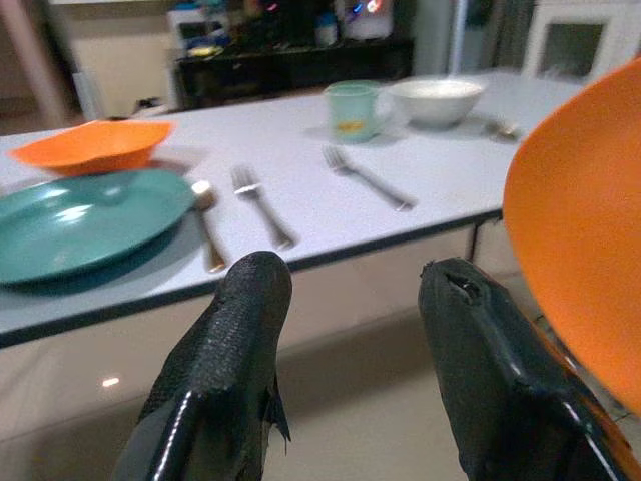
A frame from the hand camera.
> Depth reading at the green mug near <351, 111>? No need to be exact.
26 in
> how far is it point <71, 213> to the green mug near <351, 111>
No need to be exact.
17 in
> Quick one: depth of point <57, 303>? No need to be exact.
13 in
